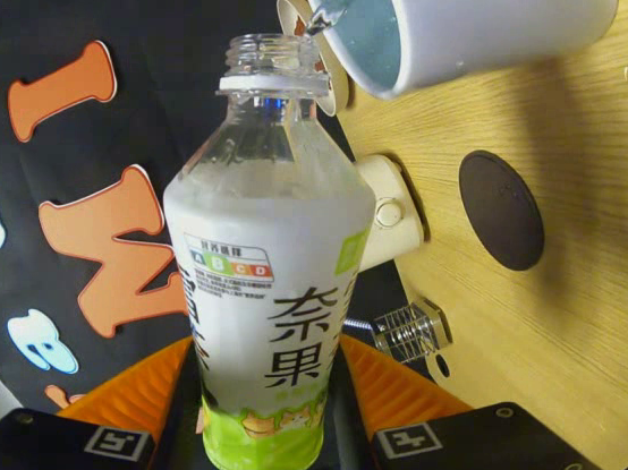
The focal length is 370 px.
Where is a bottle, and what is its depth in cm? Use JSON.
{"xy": [269, 196], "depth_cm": 8.1}
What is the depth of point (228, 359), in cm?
9.8
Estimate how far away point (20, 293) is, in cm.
68.1
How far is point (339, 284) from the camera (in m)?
0.092
